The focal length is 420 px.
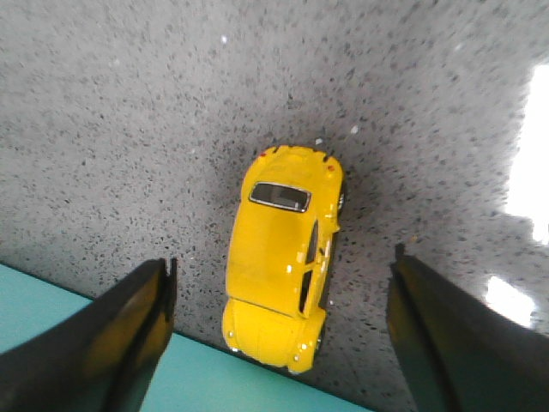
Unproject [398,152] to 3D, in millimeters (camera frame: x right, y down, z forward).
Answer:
(55, -16, 190)

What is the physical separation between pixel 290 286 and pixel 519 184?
10.3 cm

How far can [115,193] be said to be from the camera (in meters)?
0.250

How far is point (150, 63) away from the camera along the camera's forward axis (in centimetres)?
23.3

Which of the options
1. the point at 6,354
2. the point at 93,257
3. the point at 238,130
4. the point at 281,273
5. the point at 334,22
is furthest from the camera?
the point at 93,257

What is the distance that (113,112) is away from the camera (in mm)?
245

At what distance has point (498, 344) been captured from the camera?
0.229 ft

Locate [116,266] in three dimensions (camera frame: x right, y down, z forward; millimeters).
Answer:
(-95, 48, 254)

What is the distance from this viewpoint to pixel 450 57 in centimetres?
17.9

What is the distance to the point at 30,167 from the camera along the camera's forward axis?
273 millimetres

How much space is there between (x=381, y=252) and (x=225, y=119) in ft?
0.337

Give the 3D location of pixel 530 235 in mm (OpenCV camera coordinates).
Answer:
(105, 20, 174)

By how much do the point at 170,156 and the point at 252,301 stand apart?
0.329ft

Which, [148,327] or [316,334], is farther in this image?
[316,334]

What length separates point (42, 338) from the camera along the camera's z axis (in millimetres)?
72

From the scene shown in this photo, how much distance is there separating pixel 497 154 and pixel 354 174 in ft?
0.196

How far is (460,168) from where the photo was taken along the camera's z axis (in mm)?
181

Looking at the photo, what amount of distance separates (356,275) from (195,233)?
0.090 meters

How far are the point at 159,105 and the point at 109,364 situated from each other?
0.580ft

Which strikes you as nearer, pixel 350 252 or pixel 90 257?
pixel 350 252

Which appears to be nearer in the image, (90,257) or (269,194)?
(269,194)

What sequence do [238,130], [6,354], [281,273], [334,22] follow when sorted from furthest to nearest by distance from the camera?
[238,130]
[334,22]
[281,273]
[6,354]

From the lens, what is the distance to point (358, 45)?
0.631ft
